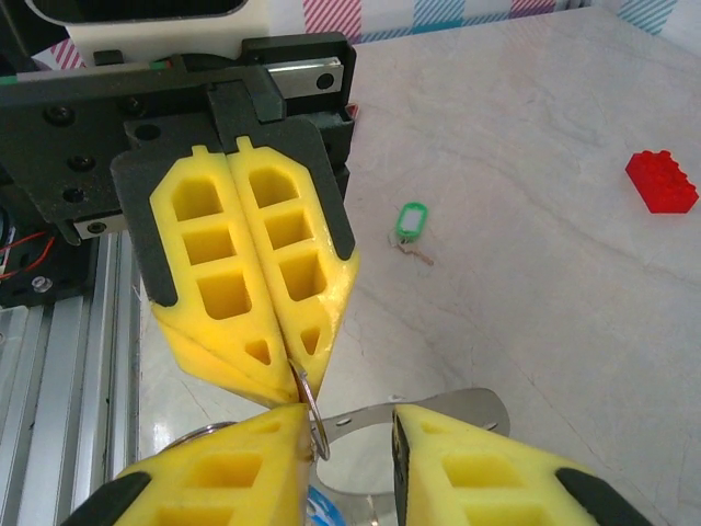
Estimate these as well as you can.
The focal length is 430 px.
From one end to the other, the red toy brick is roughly 68 millimetres.
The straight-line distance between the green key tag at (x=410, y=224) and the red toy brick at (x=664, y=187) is 227 millimetres.
